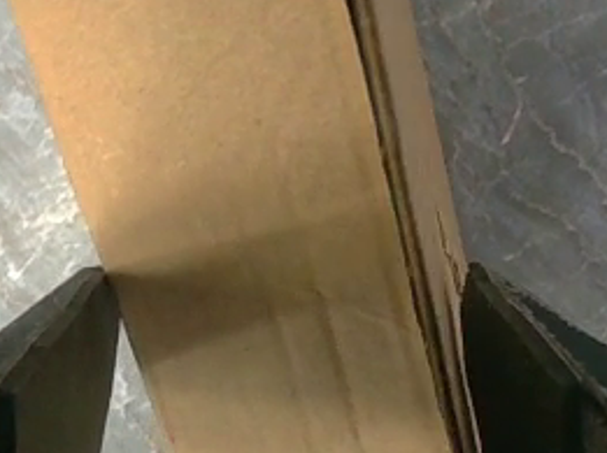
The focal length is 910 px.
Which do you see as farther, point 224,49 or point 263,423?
point 263,423

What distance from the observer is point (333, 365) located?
135mm

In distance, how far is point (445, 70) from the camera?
21.9 cm

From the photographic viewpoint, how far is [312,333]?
134 mm

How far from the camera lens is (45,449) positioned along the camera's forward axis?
0.107 metres

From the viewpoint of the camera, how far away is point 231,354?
0.139 m

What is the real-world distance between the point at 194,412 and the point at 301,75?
5.7cm

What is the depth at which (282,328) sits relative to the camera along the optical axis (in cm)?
13.5

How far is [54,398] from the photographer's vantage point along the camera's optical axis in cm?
11.0

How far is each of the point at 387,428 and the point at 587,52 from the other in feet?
0.397

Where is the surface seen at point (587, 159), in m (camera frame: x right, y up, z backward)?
(0.071, 0.017, -0.226)

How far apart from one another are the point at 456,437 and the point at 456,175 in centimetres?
10.4

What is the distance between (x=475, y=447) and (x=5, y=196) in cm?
14.6

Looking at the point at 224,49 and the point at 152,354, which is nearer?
the point at 224,49

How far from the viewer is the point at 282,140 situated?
12.4cm

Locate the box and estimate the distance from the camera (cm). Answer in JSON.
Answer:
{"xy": [233, 198], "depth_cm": 12.9}

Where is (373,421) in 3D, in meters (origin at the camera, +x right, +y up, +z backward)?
(0.010, -0.029, -0.137)
